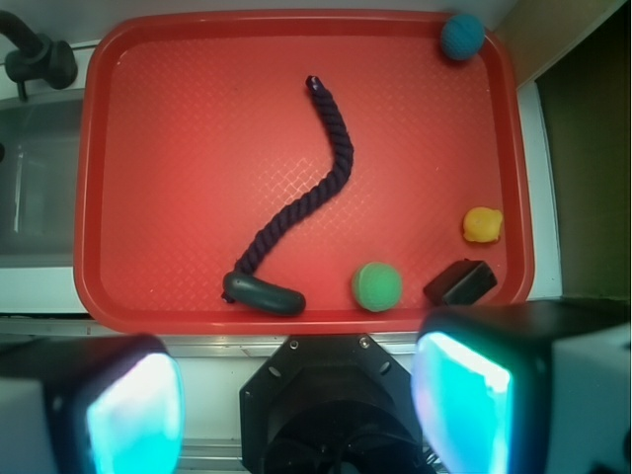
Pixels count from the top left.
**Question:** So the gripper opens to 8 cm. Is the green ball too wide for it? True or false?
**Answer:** false

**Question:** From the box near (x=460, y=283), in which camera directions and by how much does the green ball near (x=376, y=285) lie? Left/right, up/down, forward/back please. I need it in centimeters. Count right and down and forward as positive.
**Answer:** (-6.1, 0.4, 1.9)

